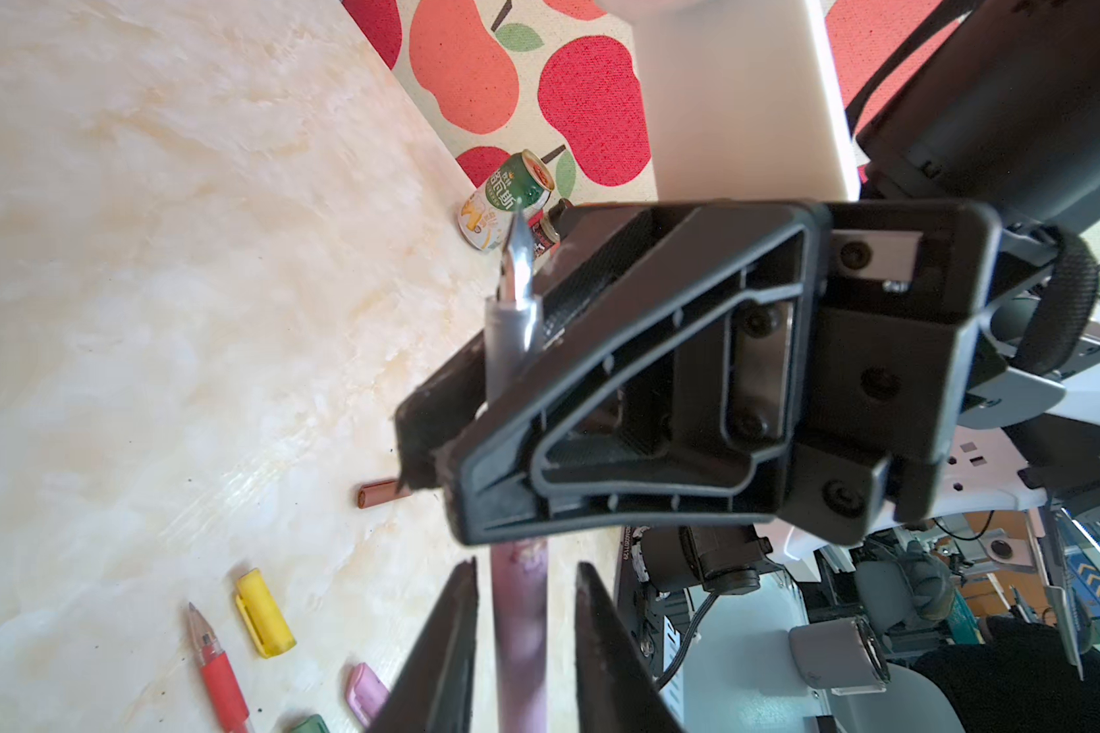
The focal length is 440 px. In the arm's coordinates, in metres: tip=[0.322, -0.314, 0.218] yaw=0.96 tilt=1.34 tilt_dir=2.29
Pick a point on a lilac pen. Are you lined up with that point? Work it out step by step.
Lilac pen: at (521, 633)
Going straight down, the gripper lands at: (520, 584)
Offset right in the image ≈ 0.006 m
Offset up in the image ≈ -0.007 m
Image right, in the arm's axes = (cos(yaw), sin(yaw)) = (cos(0.96), sin(0.96)) = (0.574, 0.819)
Image up, in the arm's axes = (-sin(yaw), cos(yaw)) = (-0.819, 0.574)
Move = offset right × image right + offset up × image up = 0.006 × (0.574, 0.819) + (-0.007) × (-0.819, 0.574) = (0.009, 0.001) m
New position = tip + move = (0.322, -0.314) + (0.009, 0.001) = (0.331, -0.313) m
Length of the move = √(0.009² + 0.001²) = 0.009 m
Lined up (within 0.02 m)? 0.009 < 0.02, so yes
